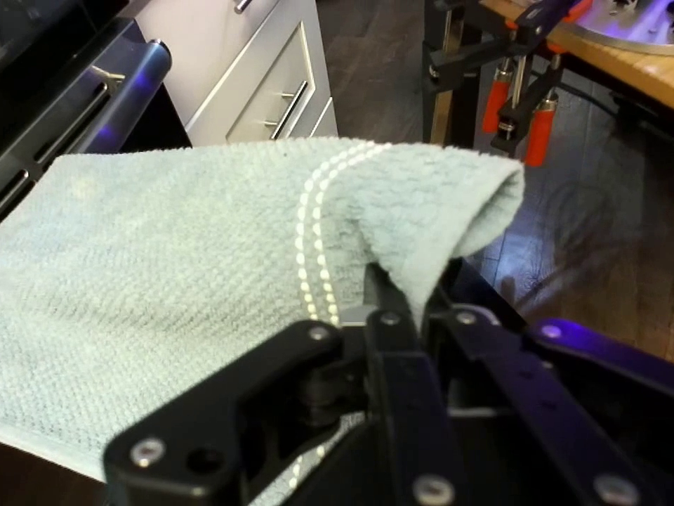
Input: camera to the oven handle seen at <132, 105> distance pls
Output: 468 millimeters
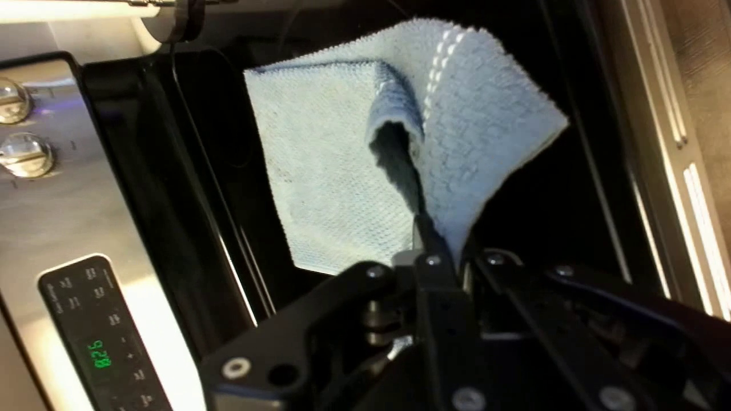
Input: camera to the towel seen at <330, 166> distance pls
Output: 363 millimeters
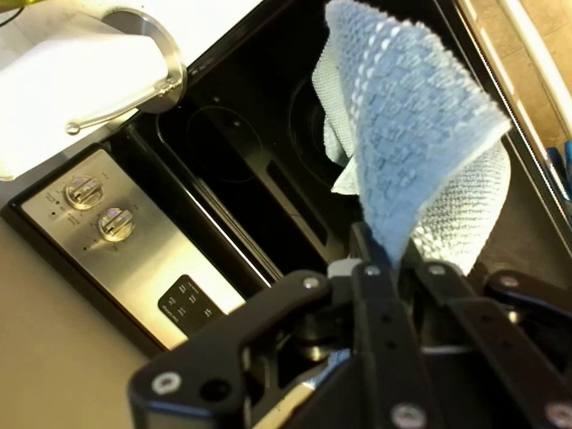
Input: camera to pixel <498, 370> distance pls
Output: 81 millimeters
